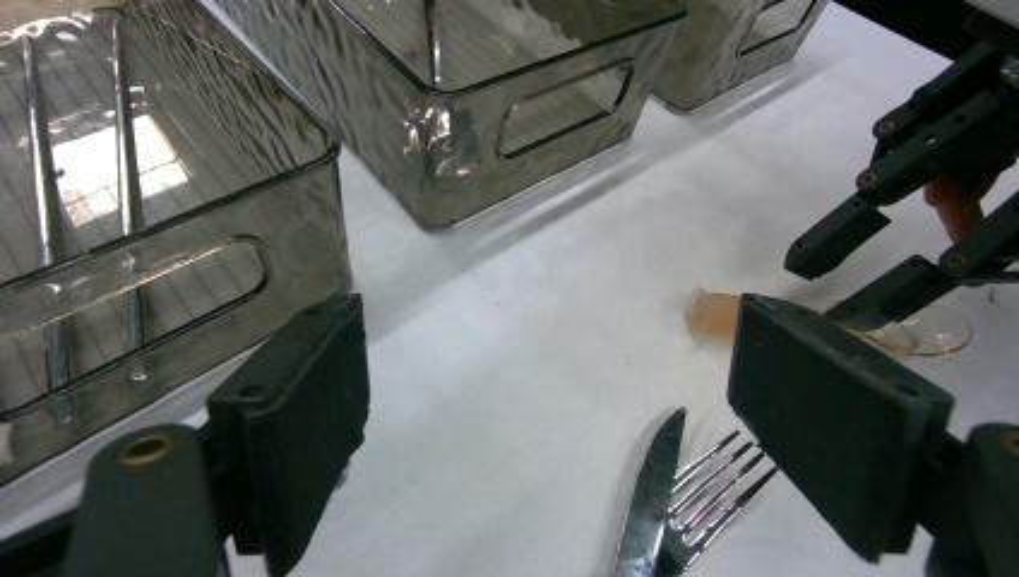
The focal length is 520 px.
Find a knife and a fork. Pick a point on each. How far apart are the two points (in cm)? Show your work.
Knife: pixel (652, 486), depth: about 18.7 cm
Fork: pixel (710, 503), depth: about 19.1 cm
Offset in the image plane: about 2.4 cm
Depth offset = 19.1 - 18.7 = 0.4 cm
Straight-line distance = sqrt(offset in the image plane^2 + depth offset^2) = sqrt(2.4^2 + 0.4^2) = 2.4 cm
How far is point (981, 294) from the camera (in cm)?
27.9
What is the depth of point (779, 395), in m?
0.085
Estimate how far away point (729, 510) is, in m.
0.191
